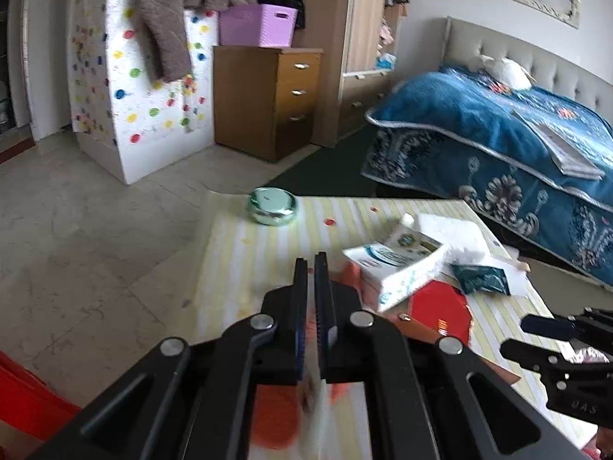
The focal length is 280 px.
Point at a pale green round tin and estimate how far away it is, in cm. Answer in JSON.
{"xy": [272, 206], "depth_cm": 37.2}
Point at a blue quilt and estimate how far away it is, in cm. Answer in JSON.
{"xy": [451, 135], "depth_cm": 50.1}
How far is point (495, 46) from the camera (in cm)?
170.5
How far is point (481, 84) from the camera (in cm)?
157.7
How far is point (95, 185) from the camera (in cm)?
115.7
